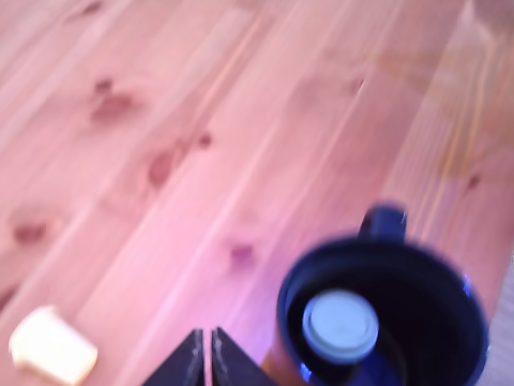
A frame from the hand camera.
From which side of the photo should a sideways-moving cover start so that the mug stays visible longer than the pale capsule at [339, 325], left or right?
left
In which direction, leftward or rightward from the camera, would a sideways sweep of the pale capsule at [339, 325] bring it into contact with the mug?
rightward
